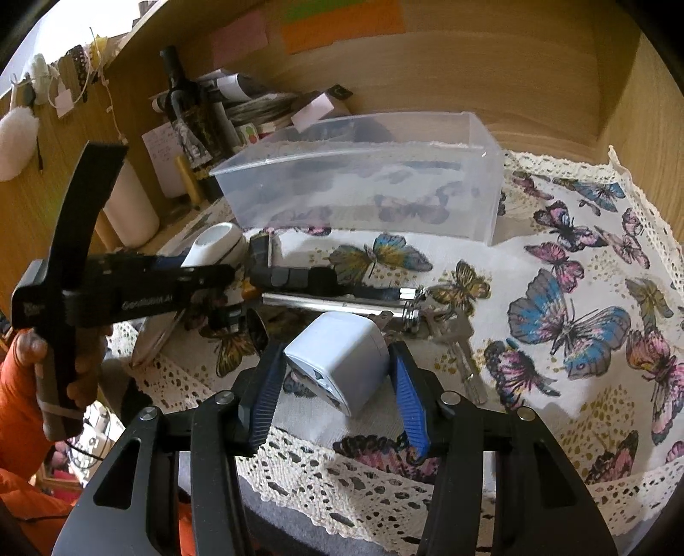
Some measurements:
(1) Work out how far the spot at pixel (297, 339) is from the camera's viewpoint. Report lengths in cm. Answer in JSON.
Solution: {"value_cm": 10.5}
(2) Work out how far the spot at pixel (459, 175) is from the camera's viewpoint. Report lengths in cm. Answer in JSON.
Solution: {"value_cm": 15.2}
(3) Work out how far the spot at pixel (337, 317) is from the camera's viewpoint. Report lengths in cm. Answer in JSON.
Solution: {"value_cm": 10.8}
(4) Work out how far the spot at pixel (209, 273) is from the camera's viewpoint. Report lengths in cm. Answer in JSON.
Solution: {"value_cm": 18.0}
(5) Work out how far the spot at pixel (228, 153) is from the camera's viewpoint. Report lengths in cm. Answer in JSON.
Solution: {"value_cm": 35.6}
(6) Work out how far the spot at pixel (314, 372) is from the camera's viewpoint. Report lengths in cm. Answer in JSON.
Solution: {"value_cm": 9.3}
